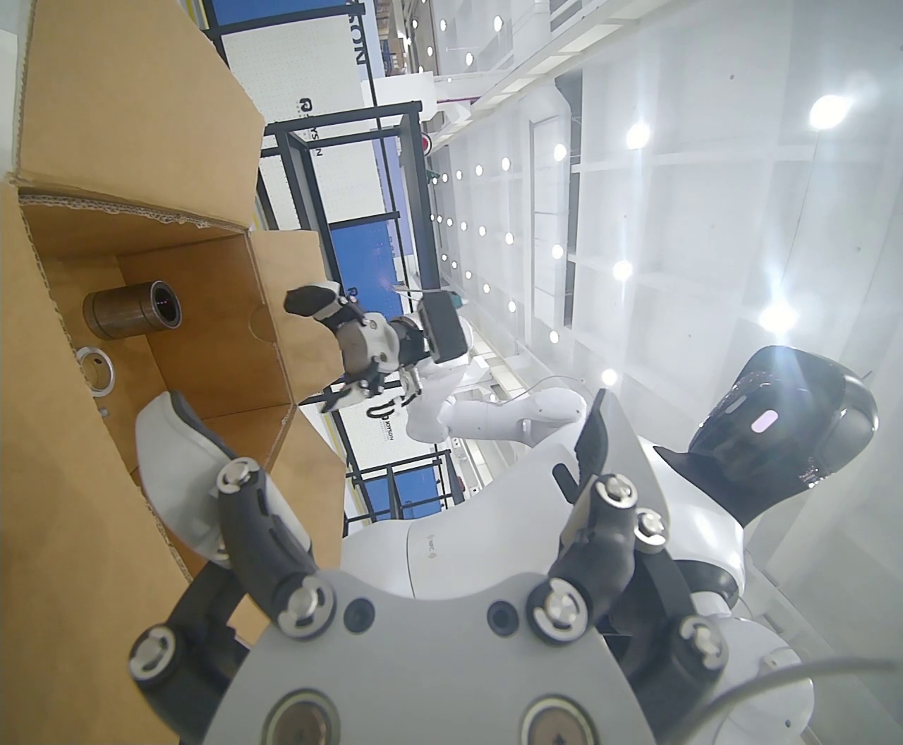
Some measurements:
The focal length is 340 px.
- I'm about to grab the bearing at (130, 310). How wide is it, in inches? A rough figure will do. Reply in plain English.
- The bearing at (130, 310) is roughly 2 in across.
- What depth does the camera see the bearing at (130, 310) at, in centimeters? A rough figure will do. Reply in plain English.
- The z-distance from the camera to the bearing at (130, 310) is 32 cm.
